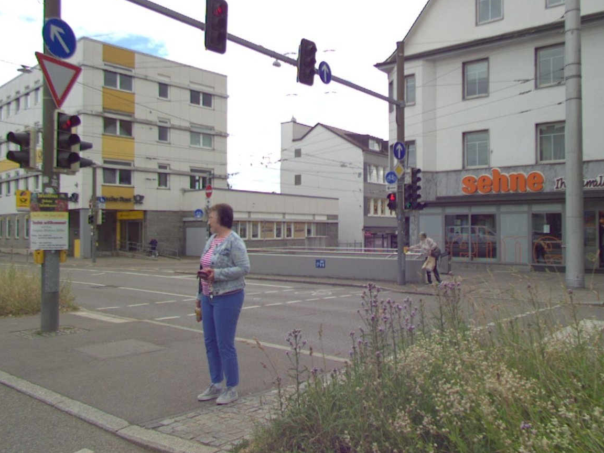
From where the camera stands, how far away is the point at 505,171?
21.1 m

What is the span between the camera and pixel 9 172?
47138 millimetres

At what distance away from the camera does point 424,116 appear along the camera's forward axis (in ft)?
75.3

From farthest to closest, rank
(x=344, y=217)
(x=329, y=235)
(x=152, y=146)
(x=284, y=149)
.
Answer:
(x=284, y=149)
(x=344, y=217)
(x=329, y=235)
(x=152, y=146)

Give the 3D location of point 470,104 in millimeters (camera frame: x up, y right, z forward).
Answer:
(5086, 7207, 22050)

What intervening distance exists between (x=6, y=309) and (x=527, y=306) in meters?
10.8

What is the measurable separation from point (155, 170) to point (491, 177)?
26.9 meters

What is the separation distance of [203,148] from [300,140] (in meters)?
21.5

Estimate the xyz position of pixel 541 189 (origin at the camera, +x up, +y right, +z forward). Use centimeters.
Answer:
(140, 939, 2017)

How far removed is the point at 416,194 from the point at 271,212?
93.7 feet

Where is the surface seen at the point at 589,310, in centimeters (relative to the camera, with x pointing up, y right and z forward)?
(-176, 625, 1121)

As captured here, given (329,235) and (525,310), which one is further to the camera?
(329,235)

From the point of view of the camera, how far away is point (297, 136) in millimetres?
62766

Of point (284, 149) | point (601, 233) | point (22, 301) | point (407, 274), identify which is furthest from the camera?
point (284, 149)

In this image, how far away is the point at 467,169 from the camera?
22.0 m

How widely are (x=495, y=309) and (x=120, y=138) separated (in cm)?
3334

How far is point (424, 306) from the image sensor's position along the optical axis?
37.5 ft

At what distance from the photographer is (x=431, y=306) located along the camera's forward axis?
37.4ft

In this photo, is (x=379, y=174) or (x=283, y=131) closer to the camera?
(x=379, y=174)

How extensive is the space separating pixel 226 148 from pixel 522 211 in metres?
29.5

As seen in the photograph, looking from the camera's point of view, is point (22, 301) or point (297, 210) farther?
point (297, 210)

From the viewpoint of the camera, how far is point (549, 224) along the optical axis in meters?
24.9

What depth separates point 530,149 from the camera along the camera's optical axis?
67.2ft
